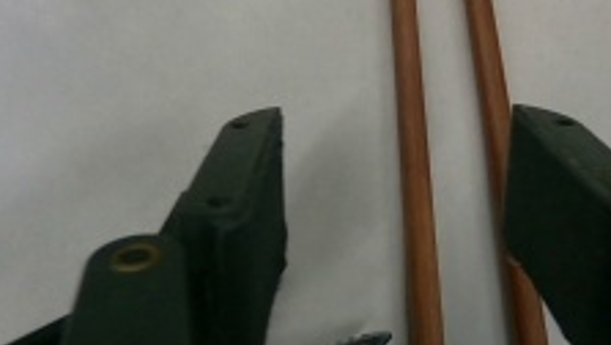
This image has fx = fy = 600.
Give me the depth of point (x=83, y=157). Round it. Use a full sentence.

The estimated depth of point (x=83, y=157) from the camera is 13 centimeters.

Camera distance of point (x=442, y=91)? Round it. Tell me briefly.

Looking through the camera, point (x=442, y=91) is about 14 centimeters away.

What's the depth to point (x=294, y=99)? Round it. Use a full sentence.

From where the picture was taken, point (x=294, y=99) is about 14 centimeters away.

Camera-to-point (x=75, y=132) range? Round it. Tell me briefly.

The scene depth at point (x=75, y=132) is 13 centimeters.

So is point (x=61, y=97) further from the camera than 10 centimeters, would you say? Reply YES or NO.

YES.

